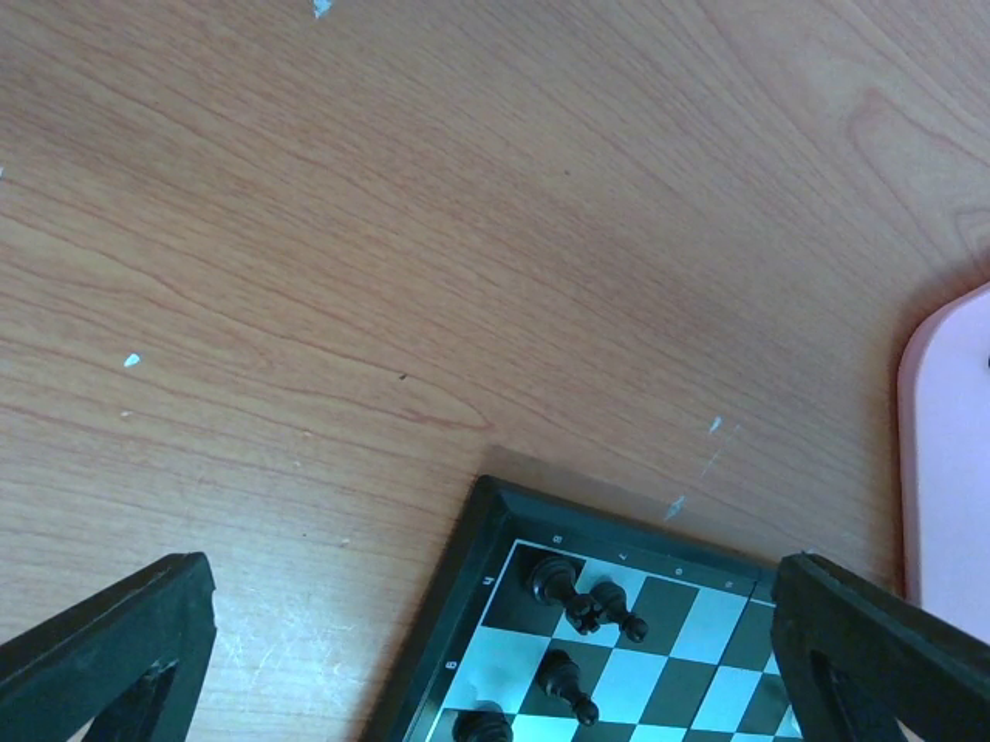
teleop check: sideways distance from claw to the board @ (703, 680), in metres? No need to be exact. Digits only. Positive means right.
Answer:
0.09
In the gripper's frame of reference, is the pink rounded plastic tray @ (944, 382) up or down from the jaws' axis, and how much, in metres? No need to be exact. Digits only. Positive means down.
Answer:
0.06
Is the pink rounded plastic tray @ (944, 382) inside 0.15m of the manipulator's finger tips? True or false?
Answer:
False.
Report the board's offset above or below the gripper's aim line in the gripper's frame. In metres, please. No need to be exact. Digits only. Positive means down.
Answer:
0.16
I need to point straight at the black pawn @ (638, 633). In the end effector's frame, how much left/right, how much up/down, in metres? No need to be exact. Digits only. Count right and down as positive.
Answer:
(0.05, 0.10)
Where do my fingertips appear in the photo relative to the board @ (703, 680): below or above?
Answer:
Above.
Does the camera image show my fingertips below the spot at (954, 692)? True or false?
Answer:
False.
